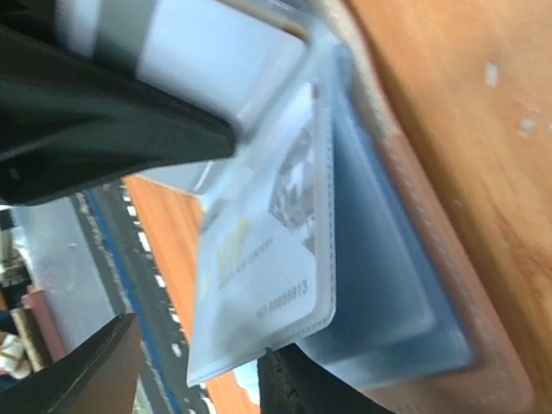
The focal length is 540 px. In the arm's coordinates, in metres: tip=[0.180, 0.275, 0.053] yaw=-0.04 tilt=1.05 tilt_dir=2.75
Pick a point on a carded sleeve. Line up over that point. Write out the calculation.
Carded sleeve: pixel (257, 270)
Where the gripper would land: (216, 316)
Offset right in the picture: about 0.014 m
Offset up in the picture: about 0.023 m
Picture right, in the arm's axes = (cos(yaw), sin(yaw)) = (cos(-0.04), sin(-0.04)) = (0.999, -0.040)
Picture up, in the arm's axes = (-sin(yaw), cos(yaw)) = (0.040, 0.999)
Move = offset right * picture right + offset up * picture up = 0.014 * (0.999, -0.040) + 0.023 * (0.040, 0.999) = (0.015, 0.022) m
New position = tip + move = (0.180, 0.275) + (0.015, 0.022) = (0.195, 0.297) m
Length of the move = sqrt(0.015^2 + 0.022^2) = 0.027 m
Lined up to begin with (within 0.02 m)? 0.027 >= 0.02, so no
